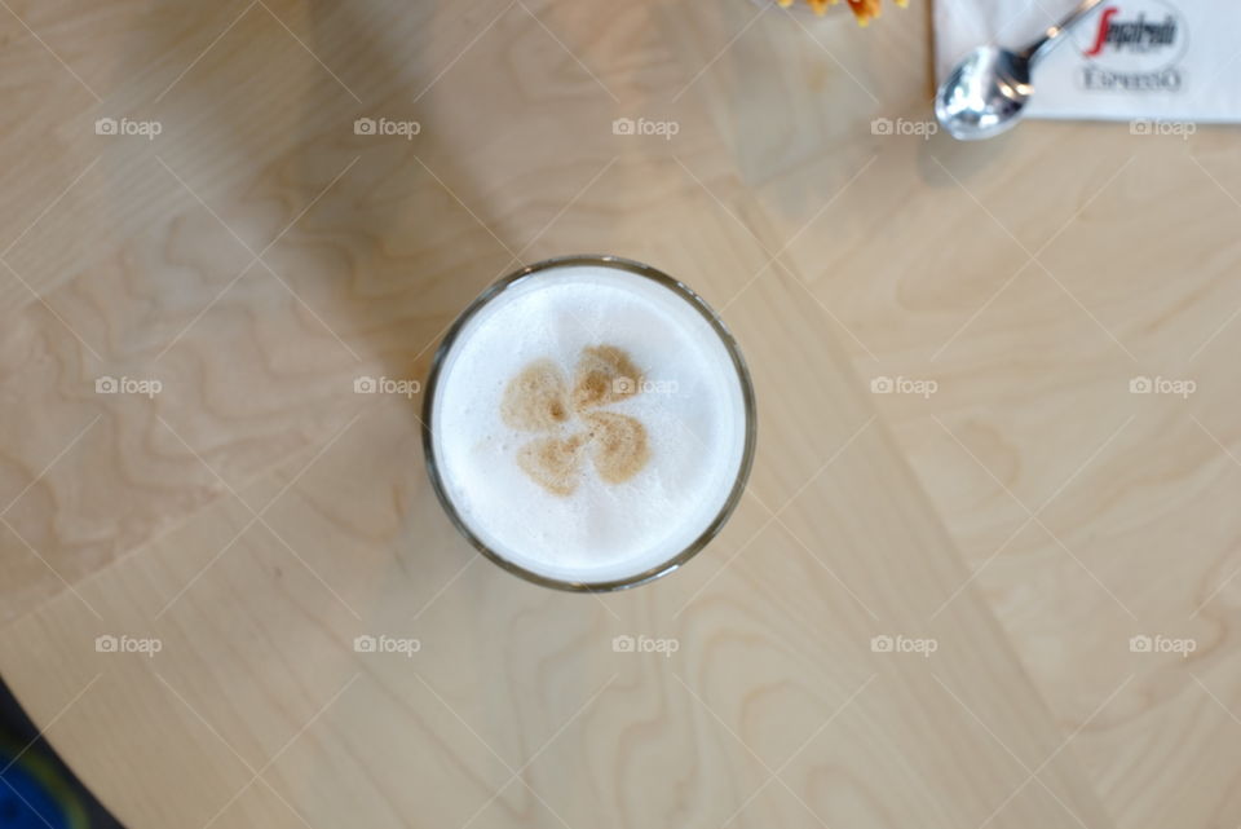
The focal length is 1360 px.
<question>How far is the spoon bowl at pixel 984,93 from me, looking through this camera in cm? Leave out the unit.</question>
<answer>39.3</answer>
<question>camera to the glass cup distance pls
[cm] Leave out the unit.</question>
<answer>36.7</answer>
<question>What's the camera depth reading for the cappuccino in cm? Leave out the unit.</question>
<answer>36.2</answer>
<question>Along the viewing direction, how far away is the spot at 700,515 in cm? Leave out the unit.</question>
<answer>37.0</answer>
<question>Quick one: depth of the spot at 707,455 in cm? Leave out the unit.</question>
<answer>37.0</answer>
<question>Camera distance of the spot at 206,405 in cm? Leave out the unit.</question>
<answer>39.4</answer>
